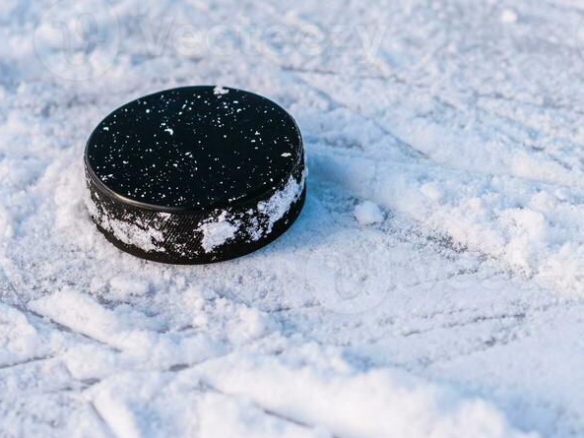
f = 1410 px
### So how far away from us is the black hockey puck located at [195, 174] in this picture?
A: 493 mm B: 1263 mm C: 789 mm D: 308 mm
A

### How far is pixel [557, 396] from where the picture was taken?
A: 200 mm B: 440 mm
B

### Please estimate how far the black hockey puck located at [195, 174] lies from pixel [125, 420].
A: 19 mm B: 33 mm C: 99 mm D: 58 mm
C

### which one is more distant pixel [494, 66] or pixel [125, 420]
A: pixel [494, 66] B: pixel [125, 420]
A

